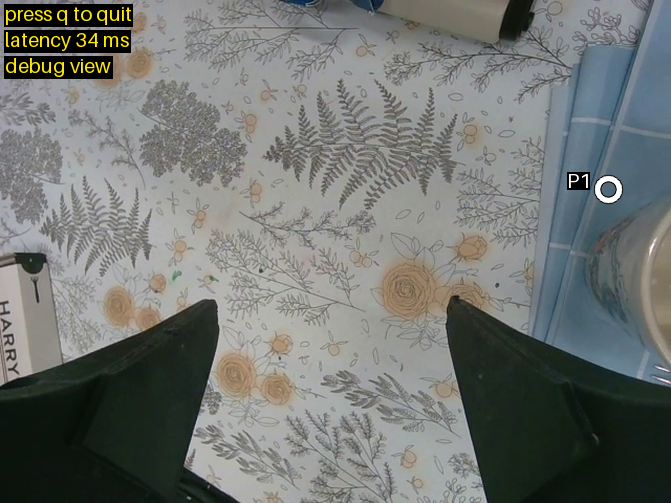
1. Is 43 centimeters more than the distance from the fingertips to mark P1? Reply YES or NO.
YES.
